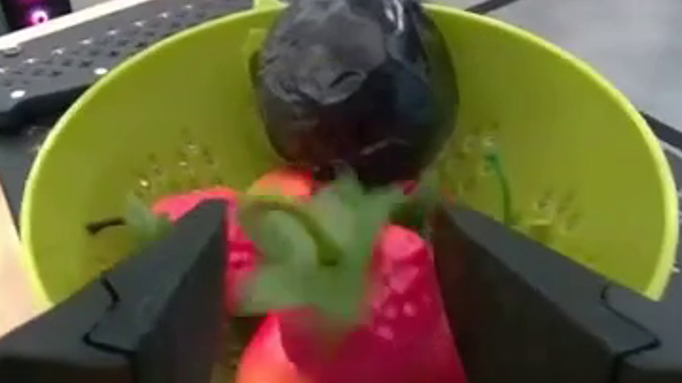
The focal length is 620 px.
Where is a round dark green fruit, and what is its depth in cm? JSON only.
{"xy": [353, 72], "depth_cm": 16.2}
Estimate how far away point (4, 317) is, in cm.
39.0
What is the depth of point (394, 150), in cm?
16.6
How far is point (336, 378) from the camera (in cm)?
11.8
